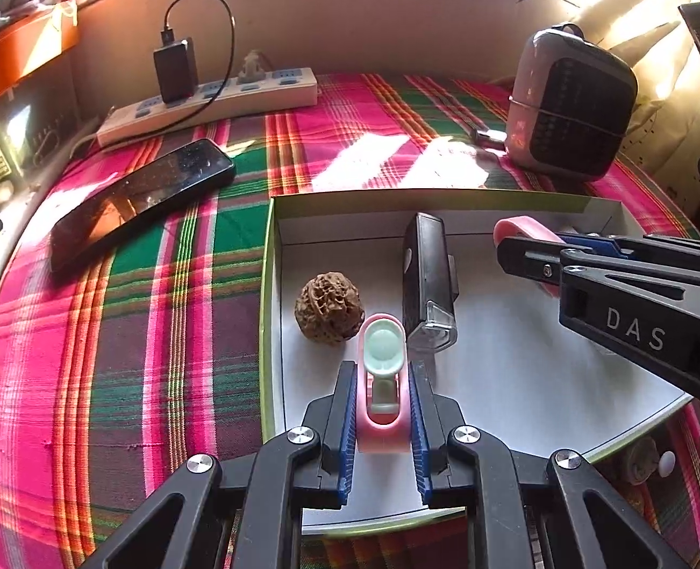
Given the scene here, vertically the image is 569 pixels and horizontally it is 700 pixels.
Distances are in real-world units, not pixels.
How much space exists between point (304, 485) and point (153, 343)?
0.393 ft

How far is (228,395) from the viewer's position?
131 mm

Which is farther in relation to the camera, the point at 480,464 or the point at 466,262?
the point at 466,262

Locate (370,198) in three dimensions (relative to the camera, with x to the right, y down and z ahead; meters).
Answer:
(0.010, -0.043, 0.163)

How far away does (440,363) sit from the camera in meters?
0.141

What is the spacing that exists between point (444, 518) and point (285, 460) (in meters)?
0.049

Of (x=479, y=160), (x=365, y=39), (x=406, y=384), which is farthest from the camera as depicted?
(x=365, y=39)

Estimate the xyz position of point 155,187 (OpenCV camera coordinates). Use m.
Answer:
(-0.142, -0.069, 0.202)

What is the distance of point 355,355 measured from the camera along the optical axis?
141 mm

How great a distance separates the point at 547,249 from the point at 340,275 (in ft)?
0.291

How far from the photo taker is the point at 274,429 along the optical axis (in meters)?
0.101

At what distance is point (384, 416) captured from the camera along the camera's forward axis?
9.9cm

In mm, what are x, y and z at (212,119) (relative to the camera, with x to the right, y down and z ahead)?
(-143, -166, 287)

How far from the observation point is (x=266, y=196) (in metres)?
0.208

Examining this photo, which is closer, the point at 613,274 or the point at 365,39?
the point at 613,274

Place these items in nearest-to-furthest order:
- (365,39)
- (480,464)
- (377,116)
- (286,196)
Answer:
(480,464) < (286,196) < (377,116) < (365,39)

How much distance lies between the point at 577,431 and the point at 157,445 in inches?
7.48

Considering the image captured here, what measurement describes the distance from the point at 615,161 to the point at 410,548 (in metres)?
0.462

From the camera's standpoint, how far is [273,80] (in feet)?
0.979

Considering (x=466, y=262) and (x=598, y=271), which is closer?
(x=598, y=271)

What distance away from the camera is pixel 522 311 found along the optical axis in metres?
0.158

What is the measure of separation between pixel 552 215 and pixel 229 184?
0.220 meters

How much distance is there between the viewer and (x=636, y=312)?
5.9cm
